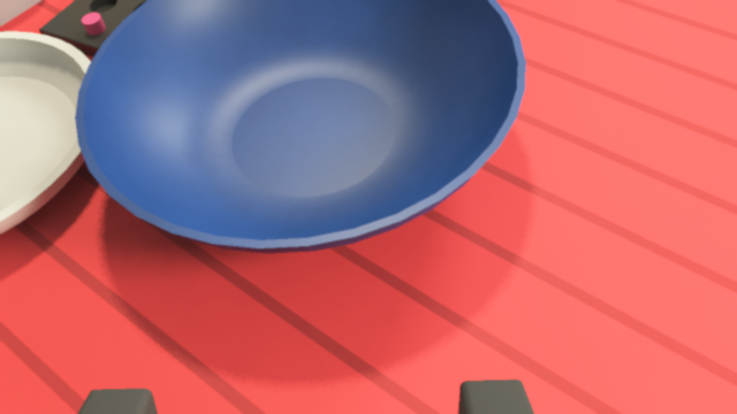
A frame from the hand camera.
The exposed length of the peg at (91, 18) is 0.3 inches.
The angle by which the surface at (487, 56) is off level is 55°.
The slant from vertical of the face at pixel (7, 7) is 0°.
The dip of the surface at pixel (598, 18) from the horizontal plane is 0°.
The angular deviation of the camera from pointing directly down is 38°.
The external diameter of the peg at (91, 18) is 0.4 inches.
